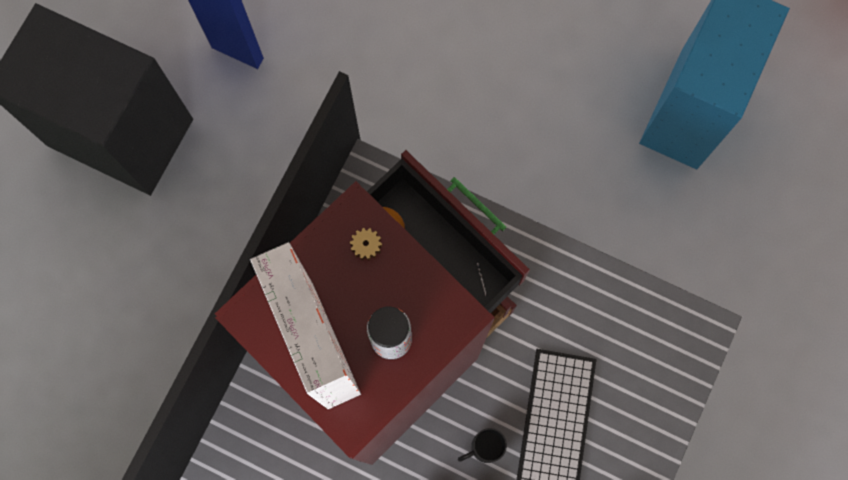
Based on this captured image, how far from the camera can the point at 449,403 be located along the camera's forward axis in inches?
89.37

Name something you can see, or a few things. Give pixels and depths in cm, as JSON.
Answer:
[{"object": "box", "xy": [305, 327], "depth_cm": 139.9}, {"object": "mug", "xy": [487, 446], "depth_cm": 224.6}]

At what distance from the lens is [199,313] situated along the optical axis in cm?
305.2

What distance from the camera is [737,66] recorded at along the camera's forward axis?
2.720 metres

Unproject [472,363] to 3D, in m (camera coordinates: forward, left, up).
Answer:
(2.258, -0.103, -0.262)

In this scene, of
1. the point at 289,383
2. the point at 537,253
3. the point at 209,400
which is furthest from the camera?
the point at 537,253

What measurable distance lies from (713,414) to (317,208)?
1.356 metres

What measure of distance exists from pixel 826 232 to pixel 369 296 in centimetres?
187.9

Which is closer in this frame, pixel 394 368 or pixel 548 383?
pixel 394 368

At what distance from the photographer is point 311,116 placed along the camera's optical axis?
318.4cm

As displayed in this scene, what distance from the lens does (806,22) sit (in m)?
3.248

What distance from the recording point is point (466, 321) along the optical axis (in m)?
1.705

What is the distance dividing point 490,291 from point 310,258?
0.322m

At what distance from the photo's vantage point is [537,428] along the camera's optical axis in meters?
2.244

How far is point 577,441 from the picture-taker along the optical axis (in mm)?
2238

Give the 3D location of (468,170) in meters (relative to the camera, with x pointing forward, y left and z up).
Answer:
(3.146, -0.132, 0.206)

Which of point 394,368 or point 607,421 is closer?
point 394,368

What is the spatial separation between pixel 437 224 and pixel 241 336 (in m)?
0.397
